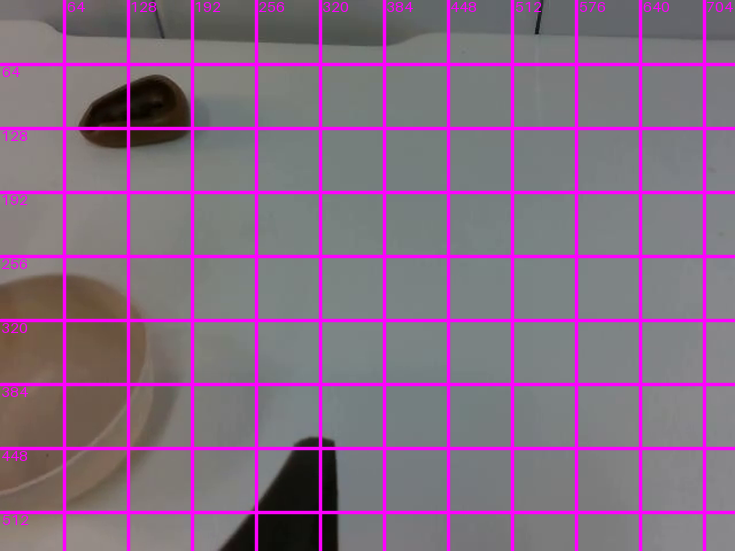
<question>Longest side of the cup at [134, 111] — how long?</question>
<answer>around 9.5 centimeters</answer>
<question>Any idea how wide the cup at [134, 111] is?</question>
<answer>around 5.4 centimeters</answer>
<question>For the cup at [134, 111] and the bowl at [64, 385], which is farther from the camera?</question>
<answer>the cup</answer>
